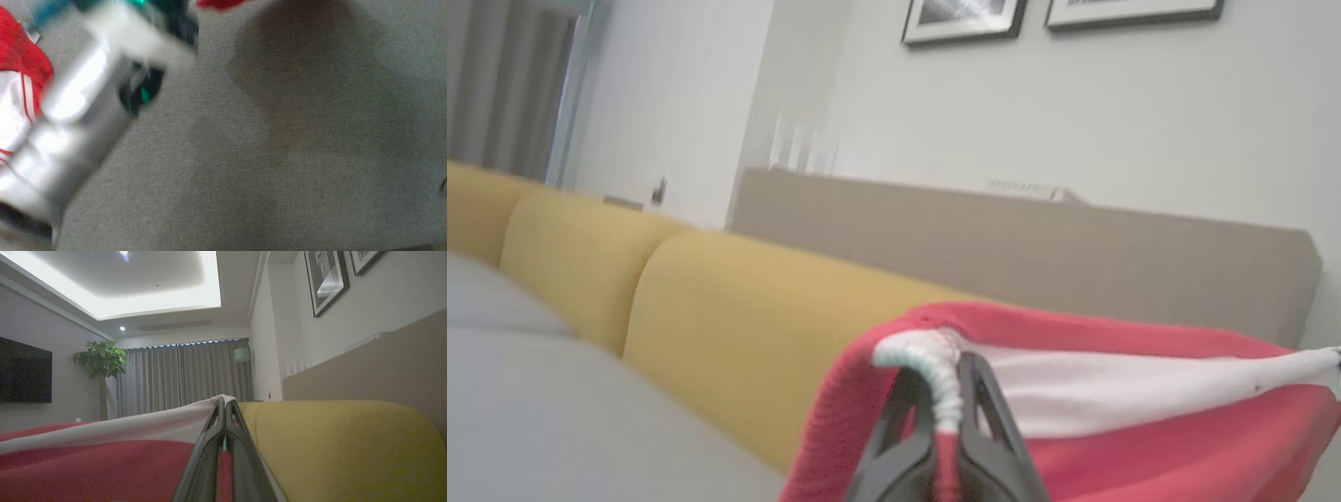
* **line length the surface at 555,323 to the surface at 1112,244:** 1.35 m
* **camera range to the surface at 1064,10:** 1.40 m
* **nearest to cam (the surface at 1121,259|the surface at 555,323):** the surface at 1121,259
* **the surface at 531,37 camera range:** 3.02 m
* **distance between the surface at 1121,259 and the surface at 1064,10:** 0.76 m
